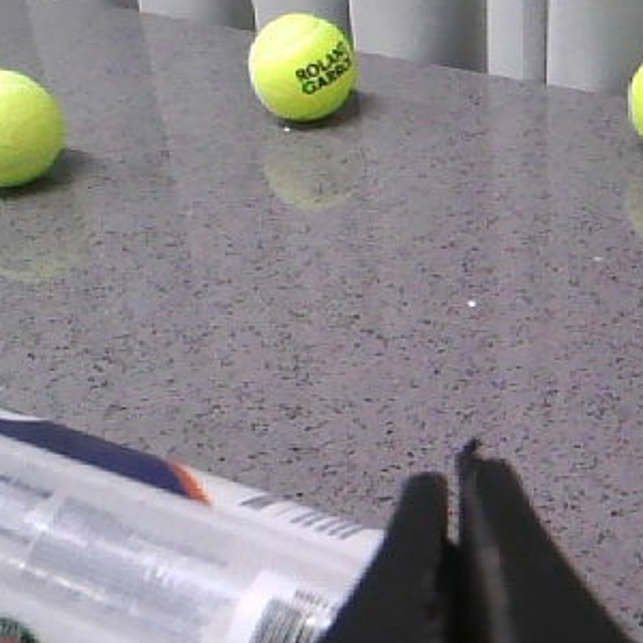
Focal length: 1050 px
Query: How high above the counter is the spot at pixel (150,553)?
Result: Its height is 67 millimeters.
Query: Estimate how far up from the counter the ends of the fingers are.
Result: I'd estimate 192 millimeters.
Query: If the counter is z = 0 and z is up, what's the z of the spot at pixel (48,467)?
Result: It's 70 millimeters up.
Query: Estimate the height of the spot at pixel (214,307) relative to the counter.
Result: It's 0 millimeters up.
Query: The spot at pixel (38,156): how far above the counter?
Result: It's 18 millimeters up.
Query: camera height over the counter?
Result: It's 280 millimeters up.
